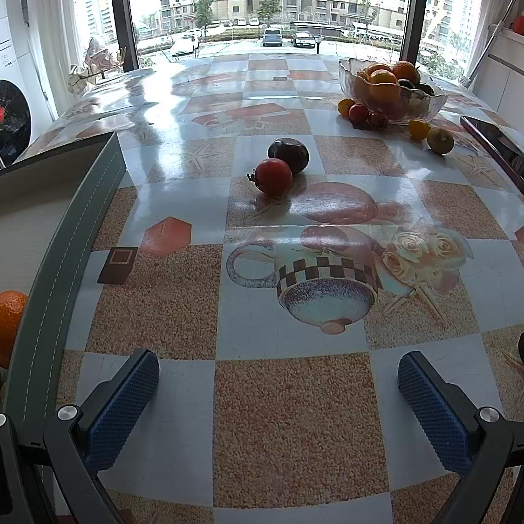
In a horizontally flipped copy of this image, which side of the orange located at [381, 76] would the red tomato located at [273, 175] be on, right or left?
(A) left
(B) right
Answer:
B
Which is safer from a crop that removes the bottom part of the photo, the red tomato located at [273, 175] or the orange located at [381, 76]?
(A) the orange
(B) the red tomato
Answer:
A
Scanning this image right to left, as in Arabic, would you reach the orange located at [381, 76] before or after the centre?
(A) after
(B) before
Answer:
B
